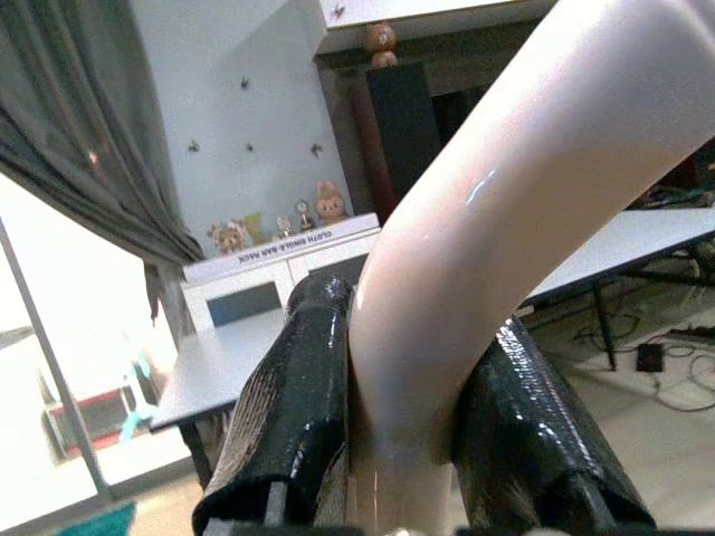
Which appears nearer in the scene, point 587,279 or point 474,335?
point 474,335

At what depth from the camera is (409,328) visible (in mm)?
61

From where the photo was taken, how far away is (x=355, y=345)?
67 mm

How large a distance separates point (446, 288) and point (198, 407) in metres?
0.860

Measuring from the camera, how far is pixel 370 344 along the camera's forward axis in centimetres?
6.5

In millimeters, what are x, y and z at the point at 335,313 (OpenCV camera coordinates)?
(-3, 8, 74)

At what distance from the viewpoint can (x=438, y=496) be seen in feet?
0.261

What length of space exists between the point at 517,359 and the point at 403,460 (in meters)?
0.024

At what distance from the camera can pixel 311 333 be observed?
0.069 m

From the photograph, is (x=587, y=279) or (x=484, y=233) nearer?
(x=484, y=233)

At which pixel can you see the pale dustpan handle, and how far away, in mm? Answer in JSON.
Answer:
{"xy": [503, 213], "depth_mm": 56}

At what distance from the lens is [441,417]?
6.8 centimetres

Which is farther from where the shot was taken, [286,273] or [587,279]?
[286,273]

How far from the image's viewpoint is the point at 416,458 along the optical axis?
0.234 ft

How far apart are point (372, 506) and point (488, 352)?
35 mm

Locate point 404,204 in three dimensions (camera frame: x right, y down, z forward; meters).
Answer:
(0.007, -0.008, 0.066)

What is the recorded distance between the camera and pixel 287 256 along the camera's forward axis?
129.3 centimetres
